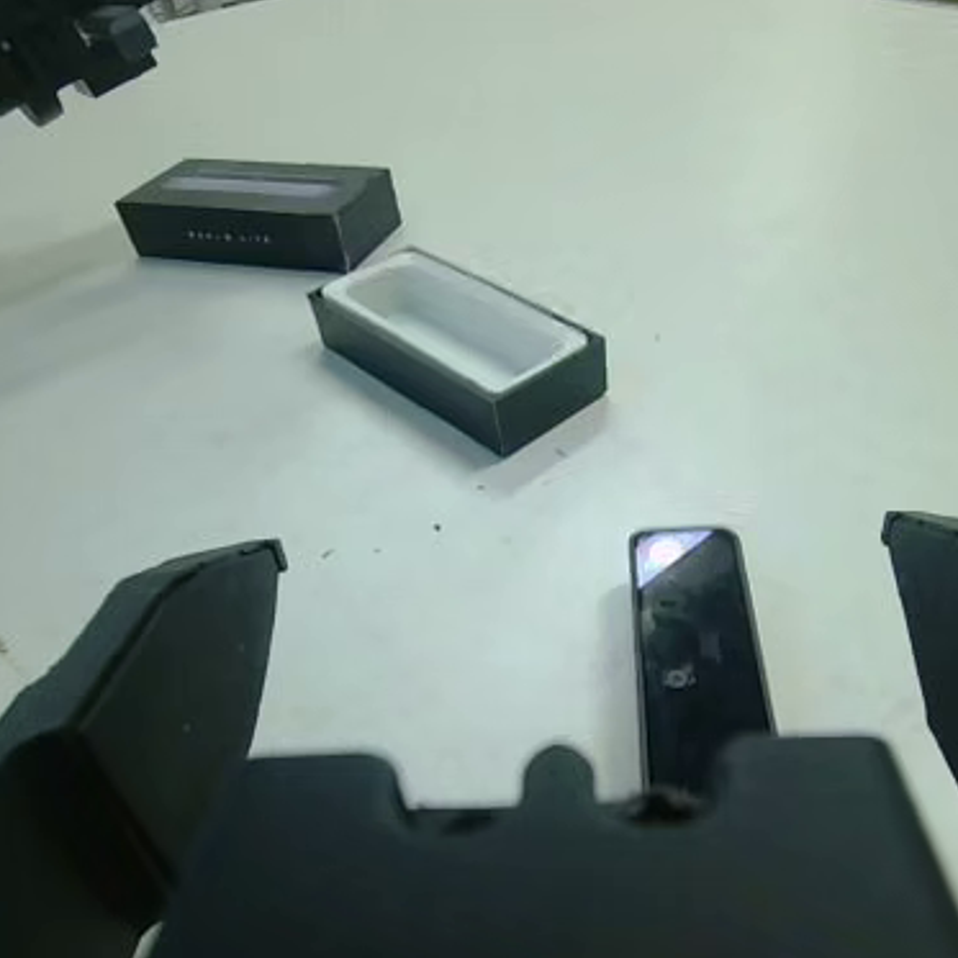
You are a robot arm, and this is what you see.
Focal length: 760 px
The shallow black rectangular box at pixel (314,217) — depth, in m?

around 0.314 metres

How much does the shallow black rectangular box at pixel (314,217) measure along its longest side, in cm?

around 12.4 centimetres

